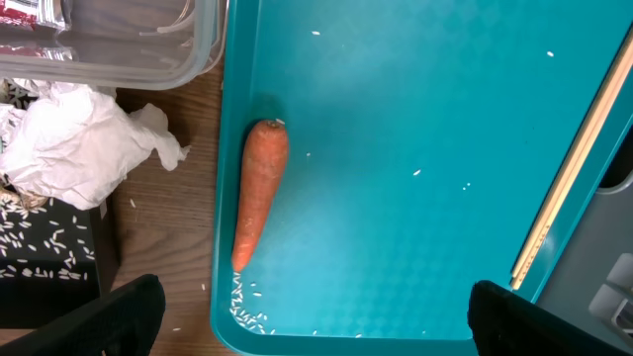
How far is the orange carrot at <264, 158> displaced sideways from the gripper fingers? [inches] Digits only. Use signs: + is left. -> +1.3
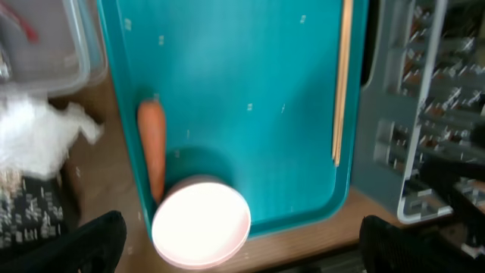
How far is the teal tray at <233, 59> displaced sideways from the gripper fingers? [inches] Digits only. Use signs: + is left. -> +0.5
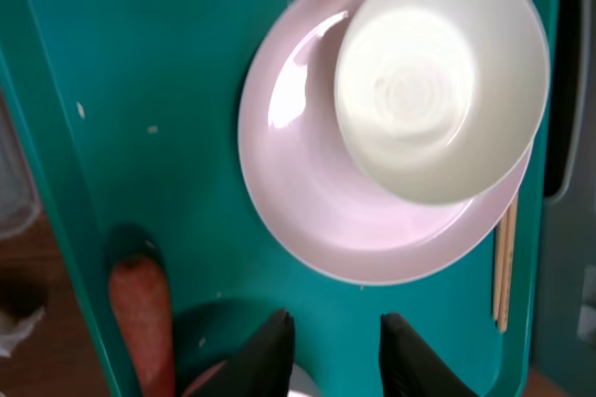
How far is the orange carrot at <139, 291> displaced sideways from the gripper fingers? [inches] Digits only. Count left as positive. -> +4.1
